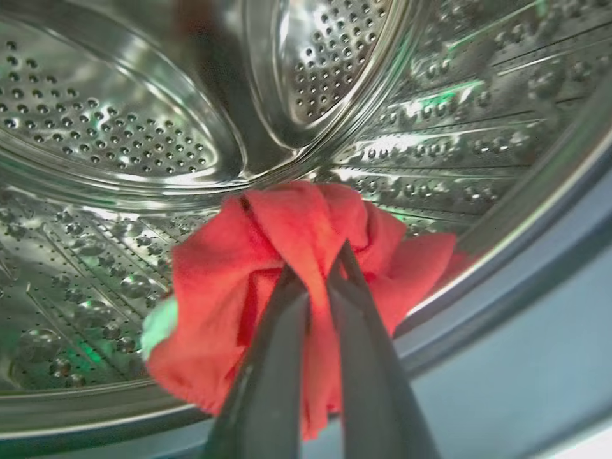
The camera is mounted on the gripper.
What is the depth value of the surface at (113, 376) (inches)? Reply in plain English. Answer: Estimated at 7.3 in.
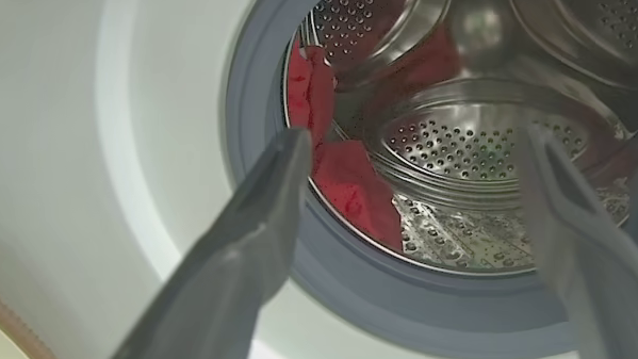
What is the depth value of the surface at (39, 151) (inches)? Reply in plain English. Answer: Estimated at 16.7 in.
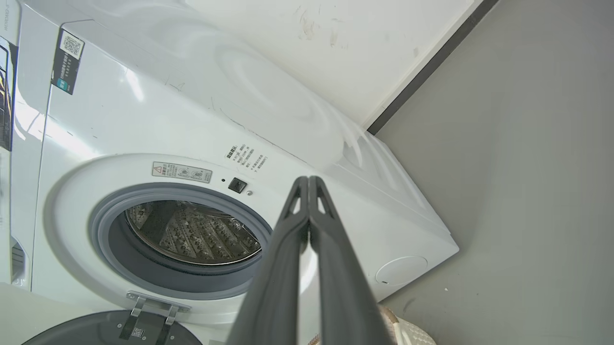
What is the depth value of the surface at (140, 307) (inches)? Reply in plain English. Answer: Estimated at 20.3 in.
